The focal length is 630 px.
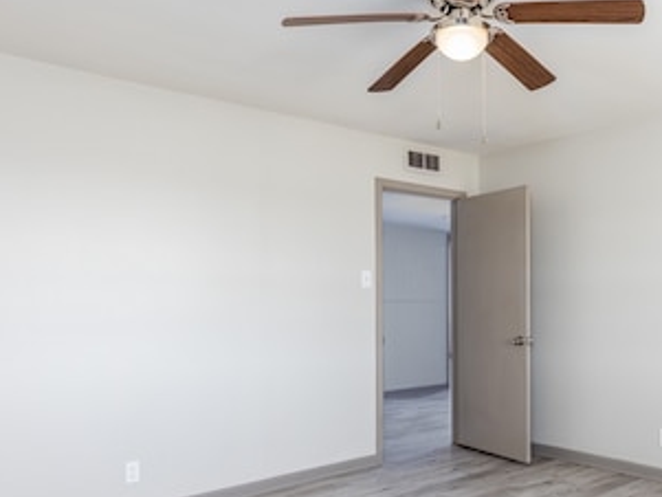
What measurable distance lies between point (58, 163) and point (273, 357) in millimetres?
1645

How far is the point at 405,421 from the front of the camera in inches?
253

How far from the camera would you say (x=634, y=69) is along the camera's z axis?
3245 millimetres

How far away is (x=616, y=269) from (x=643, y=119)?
104cm

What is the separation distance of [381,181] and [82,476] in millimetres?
2744

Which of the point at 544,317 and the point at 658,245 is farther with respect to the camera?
the point at 544,317

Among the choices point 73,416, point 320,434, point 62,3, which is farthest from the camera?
point 320,434

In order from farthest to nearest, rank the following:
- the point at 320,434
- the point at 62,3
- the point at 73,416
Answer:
the point at 320,434, the point at 73,416, the point at 62,3

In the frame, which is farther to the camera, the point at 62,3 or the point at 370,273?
the point at 370,273

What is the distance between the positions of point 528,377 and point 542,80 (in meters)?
2.47

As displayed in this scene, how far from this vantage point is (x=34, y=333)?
3552mm

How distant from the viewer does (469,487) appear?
396 centimetres

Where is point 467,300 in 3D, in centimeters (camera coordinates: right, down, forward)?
(115, 44, 509)

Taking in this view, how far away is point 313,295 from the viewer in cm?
447

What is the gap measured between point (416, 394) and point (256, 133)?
5.20 metres

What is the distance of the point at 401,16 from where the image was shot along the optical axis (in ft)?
7.40

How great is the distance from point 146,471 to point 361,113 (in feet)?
8.45

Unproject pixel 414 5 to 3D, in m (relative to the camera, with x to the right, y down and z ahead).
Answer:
(0.38, -1.01, 2.75)

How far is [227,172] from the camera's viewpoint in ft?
13.8

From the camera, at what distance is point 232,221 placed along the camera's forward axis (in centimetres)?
420

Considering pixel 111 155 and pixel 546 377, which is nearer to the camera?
pixel 111 155

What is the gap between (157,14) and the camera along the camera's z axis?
10.1 feet

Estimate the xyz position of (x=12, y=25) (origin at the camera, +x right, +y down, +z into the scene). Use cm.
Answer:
(-138, -97, 328)
